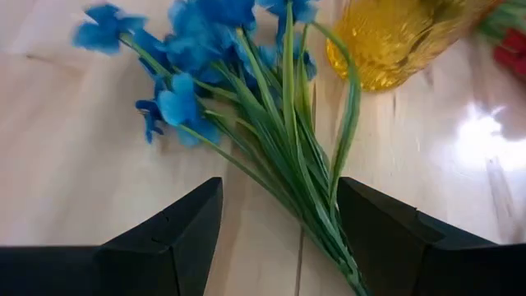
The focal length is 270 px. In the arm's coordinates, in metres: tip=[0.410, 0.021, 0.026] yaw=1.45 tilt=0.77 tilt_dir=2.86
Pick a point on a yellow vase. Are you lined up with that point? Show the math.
Yellow vase: pixel (394, 49)
Where the gripper would land, going straight down: (273, 204)
Error right in the image ≈ 0.062 m
Error up in the image ≈ 0.080 m
Image right, in the arm's axes = (cos(yaw), sin(yaw)) = (cos(1.45), sin(1.45)) = (0.121, 0.993)
Image up, in the arm's axes = (-sin(yaw), cos(yaw)) = (-0.993, 0.121)
Move = error right × image right + error up × image up = 0.062 × (0.121, 0.993) + 0.080 × (-0.993, 0.121) = (-0.072, 0.071) m
New position = tip + move = (0.410, 0.021) + (-0.072, 0.071) = (0.338, 0.092) m
Distance to move = √((-0.072)² + 0.071²) = 0.101 m
Lined up (within 0.02 m)? 0.101 ≥ 0.02, so no
